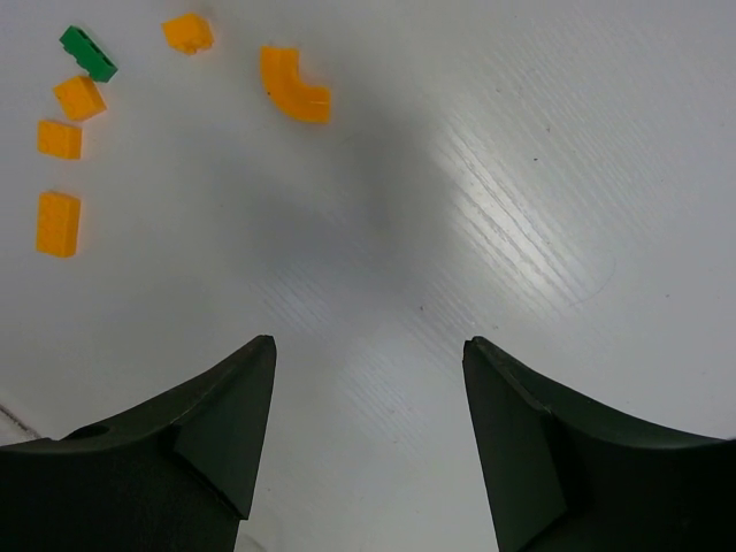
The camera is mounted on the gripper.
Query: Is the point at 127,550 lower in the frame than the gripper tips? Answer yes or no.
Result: Yes
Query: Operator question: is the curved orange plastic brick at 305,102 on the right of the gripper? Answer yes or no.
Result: No
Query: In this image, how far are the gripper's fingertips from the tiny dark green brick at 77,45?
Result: 0.201 metres
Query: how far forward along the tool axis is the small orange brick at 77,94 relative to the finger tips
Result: 0.130 metres
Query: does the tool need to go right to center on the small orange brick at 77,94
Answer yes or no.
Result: No
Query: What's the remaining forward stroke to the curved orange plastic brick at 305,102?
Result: 0.122 metres
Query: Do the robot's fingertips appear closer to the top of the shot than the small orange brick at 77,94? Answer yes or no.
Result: No
